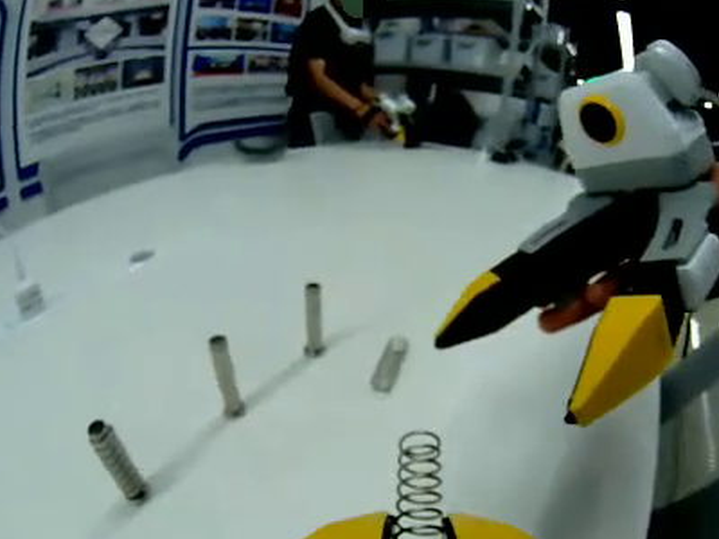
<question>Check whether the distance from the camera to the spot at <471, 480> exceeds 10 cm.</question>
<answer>yes</answer>
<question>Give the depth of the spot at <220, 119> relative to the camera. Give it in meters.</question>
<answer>Estimated at 2.191 m.</answer>
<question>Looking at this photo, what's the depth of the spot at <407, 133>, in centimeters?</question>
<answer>Somewhere near 151.3 cm.</answer>
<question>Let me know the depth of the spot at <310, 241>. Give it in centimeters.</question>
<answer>It's 50.3 cm away.</answer>
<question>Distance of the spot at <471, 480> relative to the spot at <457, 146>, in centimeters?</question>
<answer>Around 233.7 cm.</answer>
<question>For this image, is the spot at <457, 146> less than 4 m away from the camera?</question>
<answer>yes</answer>
